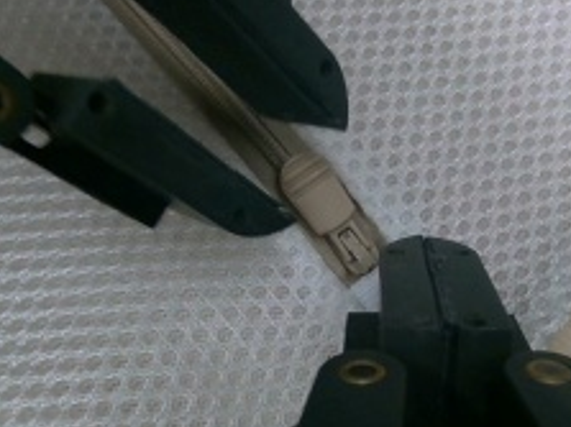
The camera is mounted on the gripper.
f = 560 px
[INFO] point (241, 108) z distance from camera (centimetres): 12.2
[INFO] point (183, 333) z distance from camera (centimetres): 11.5
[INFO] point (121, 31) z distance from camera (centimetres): 13.3
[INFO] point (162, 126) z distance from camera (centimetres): 8.2
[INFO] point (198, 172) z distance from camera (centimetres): 8.7
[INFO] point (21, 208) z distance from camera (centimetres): 12.6
